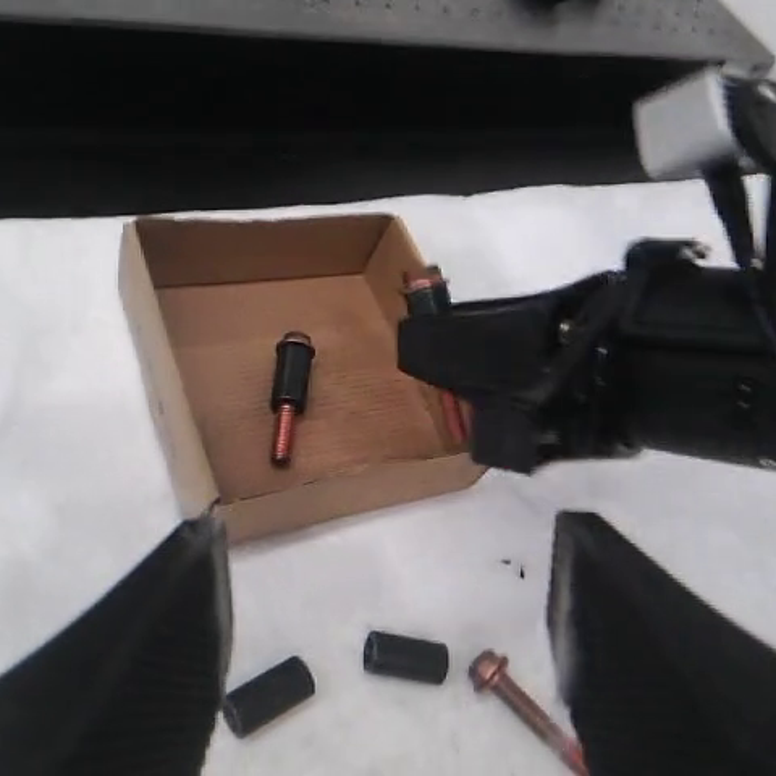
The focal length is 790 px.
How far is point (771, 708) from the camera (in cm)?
6.9
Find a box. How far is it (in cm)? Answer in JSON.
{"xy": [210, 290], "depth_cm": 44.1}
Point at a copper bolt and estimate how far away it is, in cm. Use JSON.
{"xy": [487, 671], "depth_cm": 35.1}
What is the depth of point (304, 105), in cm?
55.1
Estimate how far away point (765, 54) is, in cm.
76.6
